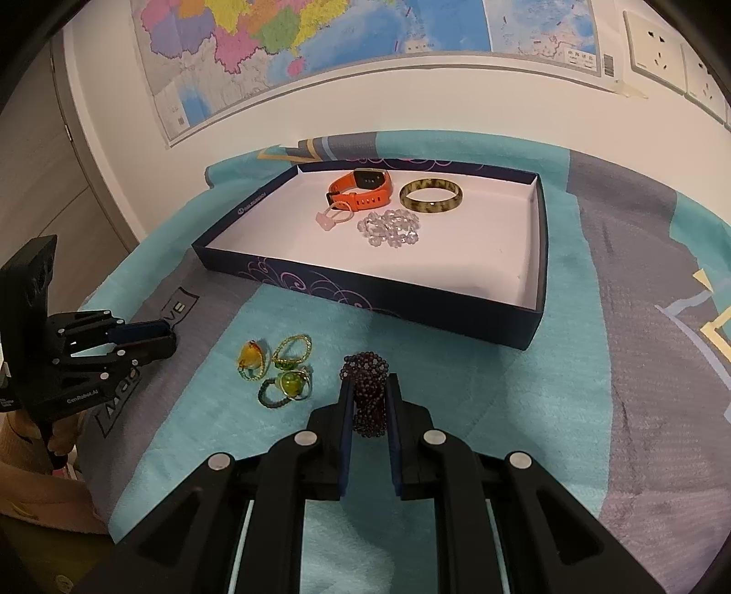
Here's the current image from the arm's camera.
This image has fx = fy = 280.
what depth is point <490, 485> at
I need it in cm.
6.3

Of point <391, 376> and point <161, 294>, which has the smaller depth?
point <391, 376>

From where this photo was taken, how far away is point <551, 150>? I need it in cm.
23.5

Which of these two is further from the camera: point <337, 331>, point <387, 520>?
point <337, 331>

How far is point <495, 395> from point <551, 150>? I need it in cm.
30.4

